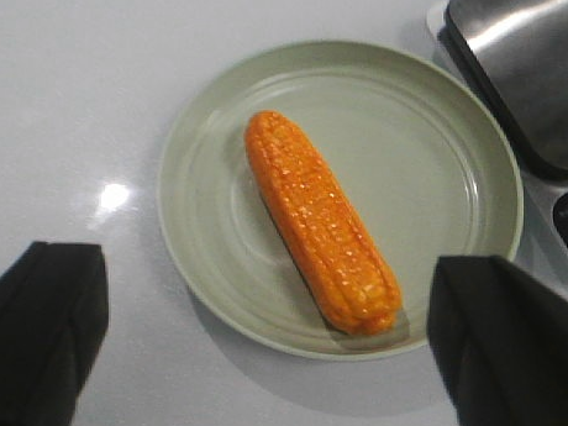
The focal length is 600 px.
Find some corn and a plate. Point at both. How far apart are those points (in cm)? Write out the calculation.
Corn: pixel (353, 287), depth ≈ 28.1 cm
Plate: pixel (419, 157), depth ≈ 36.2 cm
Gap in the image plane ≈ 7.7 cm
Depth gap = 36.2 − 28.1 = 8.1 cm
Straight-line distance = √(gap in the image plane² + depth gap²) = √(7.7² + 8.1²) = 11.2 cm
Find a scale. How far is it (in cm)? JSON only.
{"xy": [562, 47], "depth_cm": 36.5}
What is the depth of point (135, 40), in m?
0.417
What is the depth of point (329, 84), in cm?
38.5
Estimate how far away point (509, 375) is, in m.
0.080
